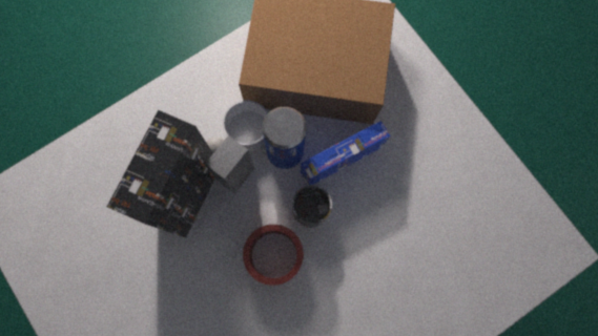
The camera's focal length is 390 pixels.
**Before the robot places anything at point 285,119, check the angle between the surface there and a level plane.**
0°.

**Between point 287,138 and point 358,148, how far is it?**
12.9 cm.

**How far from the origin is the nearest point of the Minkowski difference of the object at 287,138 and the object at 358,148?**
1.4 cm.

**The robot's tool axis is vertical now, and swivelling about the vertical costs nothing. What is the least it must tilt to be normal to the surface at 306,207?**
0°.

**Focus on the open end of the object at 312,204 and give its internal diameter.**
5.9 cm.

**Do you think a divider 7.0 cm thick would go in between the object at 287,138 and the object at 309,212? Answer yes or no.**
No.

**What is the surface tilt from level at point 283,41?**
0°.

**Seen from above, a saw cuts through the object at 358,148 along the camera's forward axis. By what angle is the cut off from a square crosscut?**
29°.

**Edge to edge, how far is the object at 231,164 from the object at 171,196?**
0.7 cm.

